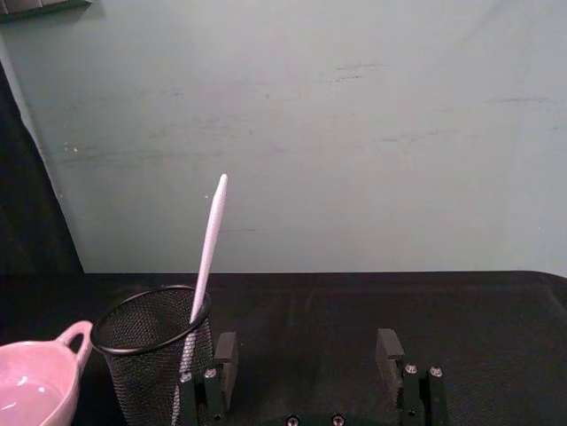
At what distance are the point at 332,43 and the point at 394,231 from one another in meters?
0.419

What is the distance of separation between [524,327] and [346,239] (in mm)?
467

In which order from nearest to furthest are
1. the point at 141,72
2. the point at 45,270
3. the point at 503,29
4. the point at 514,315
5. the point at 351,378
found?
the point at 351,378
the point at 514,315
the point at 503,29
the point at 141,72
the point at 45,270

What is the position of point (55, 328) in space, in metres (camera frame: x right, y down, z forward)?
(-0.301, 0.152, 0.457)

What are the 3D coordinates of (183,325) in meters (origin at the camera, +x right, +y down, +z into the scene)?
(-0.091, 0.103, 0.321)

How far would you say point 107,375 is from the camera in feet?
1.232

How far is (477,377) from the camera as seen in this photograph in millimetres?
321

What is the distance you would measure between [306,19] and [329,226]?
0.435 meters

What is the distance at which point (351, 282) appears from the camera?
475 millimetres

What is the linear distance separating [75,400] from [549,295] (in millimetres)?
494

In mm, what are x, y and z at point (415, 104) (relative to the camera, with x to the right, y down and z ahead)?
(262, -217, 689)

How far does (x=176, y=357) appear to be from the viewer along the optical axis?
0.816 feet

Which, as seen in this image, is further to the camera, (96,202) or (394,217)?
(96,202)

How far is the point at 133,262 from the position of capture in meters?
0.951

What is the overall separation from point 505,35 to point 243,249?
694mm

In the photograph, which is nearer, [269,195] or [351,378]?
[351,378]

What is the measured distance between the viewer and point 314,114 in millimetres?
731

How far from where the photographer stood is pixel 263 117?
2.468 feet

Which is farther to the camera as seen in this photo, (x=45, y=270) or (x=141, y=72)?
(x=45, y=270)

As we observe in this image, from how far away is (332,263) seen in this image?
84.5 centimetres

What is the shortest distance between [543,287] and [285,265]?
1.800ft

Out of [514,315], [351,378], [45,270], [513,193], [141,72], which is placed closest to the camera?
[351,378]

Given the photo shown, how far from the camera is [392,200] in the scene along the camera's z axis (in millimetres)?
764
